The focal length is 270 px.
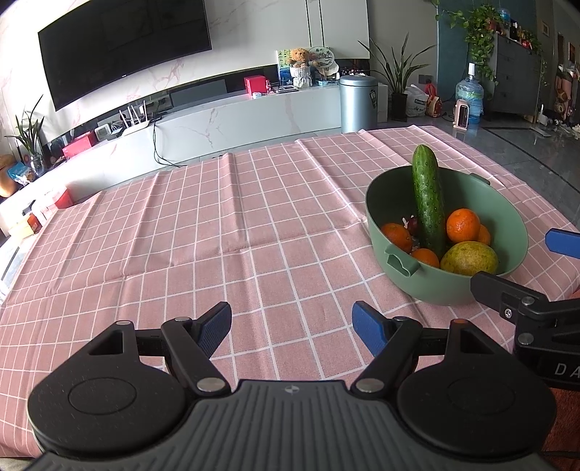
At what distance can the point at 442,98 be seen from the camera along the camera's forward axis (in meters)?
2.081

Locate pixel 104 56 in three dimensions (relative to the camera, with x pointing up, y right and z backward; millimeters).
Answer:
(1206, -1215, -1114)

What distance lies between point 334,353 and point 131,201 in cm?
50.9

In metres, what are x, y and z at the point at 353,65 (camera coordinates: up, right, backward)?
(1.382, 0.487, -1.742)

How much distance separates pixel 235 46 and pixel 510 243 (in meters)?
1.915

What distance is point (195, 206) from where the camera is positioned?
0.451 meters

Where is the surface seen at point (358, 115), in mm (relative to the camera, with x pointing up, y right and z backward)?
(803, 421, -1539)

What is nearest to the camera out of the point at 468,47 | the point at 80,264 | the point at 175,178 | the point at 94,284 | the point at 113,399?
the point at 113,399

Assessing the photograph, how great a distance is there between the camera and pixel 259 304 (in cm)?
28.8

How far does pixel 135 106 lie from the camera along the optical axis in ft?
4.882

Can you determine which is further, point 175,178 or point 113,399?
point 175,178

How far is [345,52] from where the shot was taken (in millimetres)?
1664

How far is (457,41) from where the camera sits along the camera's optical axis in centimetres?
168.6

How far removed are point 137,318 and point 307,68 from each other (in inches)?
73.30

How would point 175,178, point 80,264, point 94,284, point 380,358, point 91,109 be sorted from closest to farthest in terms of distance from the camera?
1. point 380,358
2. point 94,284
3. point 80,264
4. point 175,178
5. point 91,109

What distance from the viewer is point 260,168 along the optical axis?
0.529 metres

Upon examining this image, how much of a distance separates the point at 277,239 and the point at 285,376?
7.33 inches

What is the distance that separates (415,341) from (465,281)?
14.7cm

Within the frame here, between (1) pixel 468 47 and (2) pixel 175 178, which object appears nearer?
(2) pixel 175 178

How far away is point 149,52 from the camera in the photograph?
123.0 centimetres

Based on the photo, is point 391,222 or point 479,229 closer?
point 479,229

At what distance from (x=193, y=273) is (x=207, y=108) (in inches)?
60.59

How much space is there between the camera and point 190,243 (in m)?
0.378
